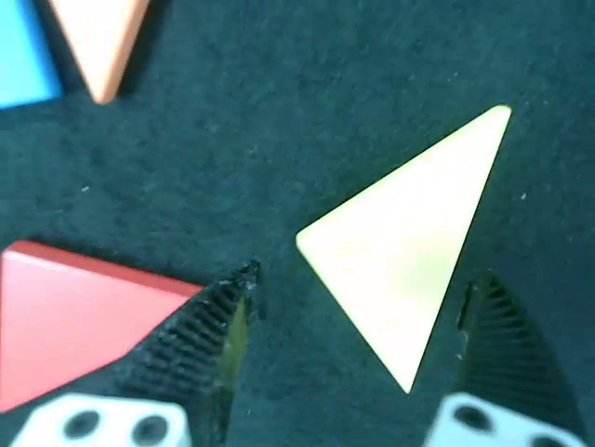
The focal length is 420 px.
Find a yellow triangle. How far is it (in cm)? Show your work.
Position in the image: (409, 214)
Endpoints: (338, 206), (460, 250)
Size in the image = √((460 − 338)² + (250 − 206)²) = 130 px
Actual size ≈ 4.1 cm
Distance = focal length × actual size ÷ size in the image = 420 × 4.1 ÷ 130 = 13.2 cm
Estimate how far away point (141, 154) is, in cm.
12.0
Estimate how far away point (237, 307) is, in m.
0.108
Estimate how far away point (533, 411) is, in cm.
7.7
